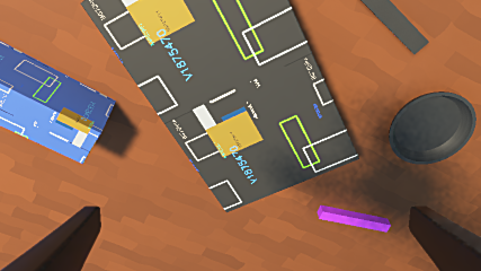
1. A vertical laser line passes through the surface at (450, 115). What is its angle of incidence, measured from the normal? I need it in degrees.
About 0 deg.
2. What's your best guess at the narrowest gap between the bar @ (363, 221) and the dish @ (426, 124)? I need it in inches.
About 3.6 in.
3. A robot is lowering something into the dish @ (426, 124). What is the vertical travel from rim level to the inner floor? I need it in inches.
About 0.4 in.
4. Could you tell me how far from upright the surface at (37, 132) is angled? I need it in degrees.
About 90 deg.
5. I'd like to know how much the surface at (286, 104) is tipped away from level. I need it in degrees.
About 0 deg.
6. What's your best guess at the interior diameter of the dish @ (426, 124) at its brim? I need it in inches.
About 3.1 in.
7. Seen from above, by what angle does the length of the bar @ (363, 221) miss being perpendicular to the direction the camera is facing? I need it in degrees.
About 16 deg.
